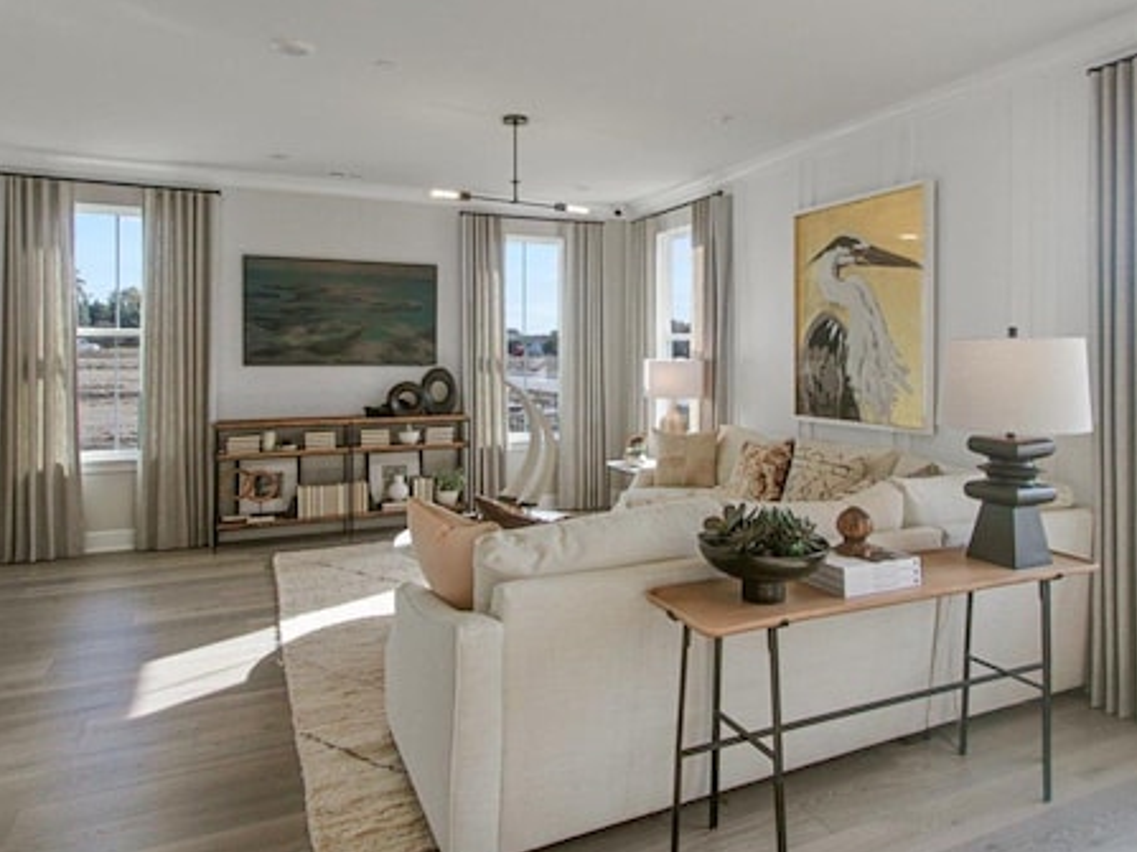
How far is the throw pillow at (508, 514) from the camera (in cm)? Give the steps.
Endpoints: (474, 499), (541, 522)
Physical size ≈ 26.0 cm
Size in the image = √((541 − 474)² + (522 − 499)²) = 71 px
Focal length ≈ 780 px
Distance = focal length × physical size ÷ size in the image = 780 × 26.0 ÷ 71 = 285.6 cm
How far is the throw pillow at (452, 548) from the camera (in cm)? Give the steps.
Endpoints: (469, 515), (442, 602)
Physical size ≈ 27.3 cm
Size in the image = √((469 − 442)² + (602 − 515)²) = 91 px
Distance = focal length × physical size ÷ size in the image = 780 × 27.3 ÷ 91 = 234.0 cm
